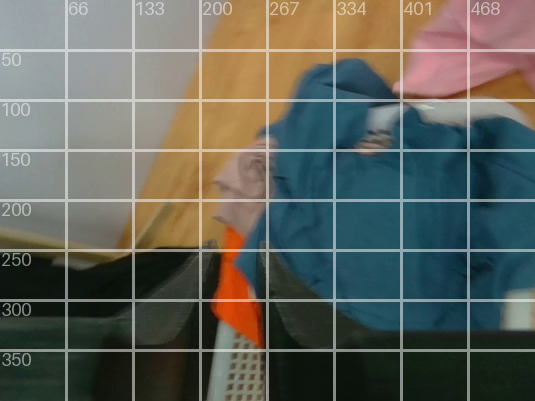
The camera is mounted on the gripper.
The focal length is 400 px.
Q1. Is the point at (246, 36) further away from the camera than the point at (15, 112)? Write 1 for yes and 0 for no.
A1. 1

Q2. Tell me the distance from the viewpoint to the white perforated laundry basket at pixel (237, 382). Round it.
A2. 41 cm

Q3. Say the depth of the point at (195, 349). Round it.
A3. 10 cm

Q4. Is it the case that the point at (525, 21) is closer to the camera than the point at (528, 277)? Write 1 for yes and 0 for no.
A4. 0

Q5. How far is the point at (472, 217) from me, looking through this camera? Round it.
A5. 36 cm

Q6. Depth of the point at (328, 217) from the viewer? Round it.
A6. 40 cm

